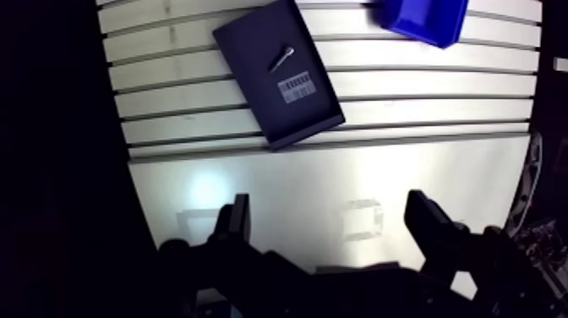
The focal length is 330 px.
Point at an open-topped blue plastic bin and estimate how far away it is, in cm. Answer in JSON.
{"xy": [426, 30], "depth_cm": 43.7}
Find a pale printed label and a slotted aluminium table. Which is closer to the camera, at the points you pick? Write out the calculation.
Pale printed label: at (292, 87), depth ≈ 49.0 cm
Slotted aluminium table: at (279, 190), depth ≈ 56.7 cm
Compare the depths: 49.0 < 56.7
Closer to the camera: pale printed label
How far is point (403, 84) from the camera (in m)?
0.489
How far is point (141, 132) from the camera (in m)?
0.528
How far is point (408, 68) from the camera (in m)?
0.481
